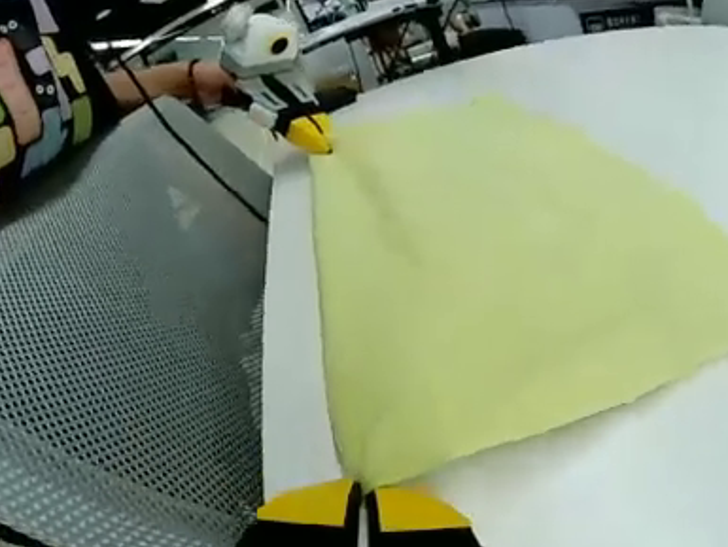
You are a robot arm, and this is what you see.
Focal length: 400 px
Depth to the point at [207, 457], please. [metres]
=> 0.167 metres
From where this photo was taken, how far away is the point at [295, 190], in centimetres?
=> 37.3 centimetres
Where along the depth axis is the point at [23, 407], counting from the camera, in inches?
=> 4.5 inches
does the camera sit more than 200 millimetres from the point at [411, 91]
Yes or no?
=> Yes
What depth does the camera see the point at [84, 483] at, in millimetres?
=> 114 millimetres
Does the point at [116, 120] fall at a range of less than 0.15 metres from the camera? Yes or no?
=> No
